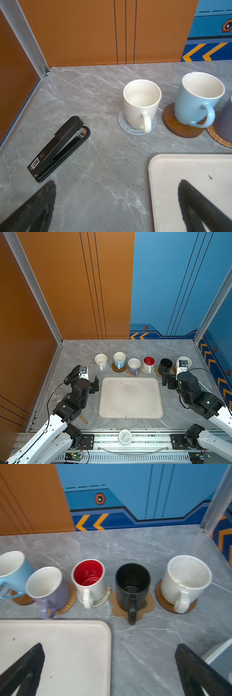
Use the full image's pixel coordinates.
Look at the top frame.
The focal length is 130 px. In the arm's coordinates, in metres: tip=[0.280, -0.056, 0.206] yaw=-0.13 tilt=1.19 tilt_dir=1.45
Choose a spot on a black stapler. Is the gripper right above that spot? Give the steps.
Black stapler: at (58, 148)
Going straight down, the gripper lands at: (119, 218)
Error right in the picture ≈ -0.133 m
Error up in the picture ≈ 0.117 m
Picture right, in the arm's axes = (cos(yaw), sin(yaw)) = (cos(-0.13), sin(-0.13)) = (0.992, -0.130)
Picture up, in the arm's axes = (-sin(yaw), cos(yaw)) = (0.130, 0.992)
Move = error right * picture right + error up * picture up = -0.133 * (0.992, -0.130) + 0.117 * (0.130, 0.992) = (-0.117, 0.133) m
Goal = tip + move = (0.280, -0.056) + (-0.117, 0.133) = (0.163, 0.077) m
Distance to move = sqrt((-0.117)^2 + 0.133^2) = 0.177 m
Lined up (within 0.02 m)? 0.177 >= 0.02, so no
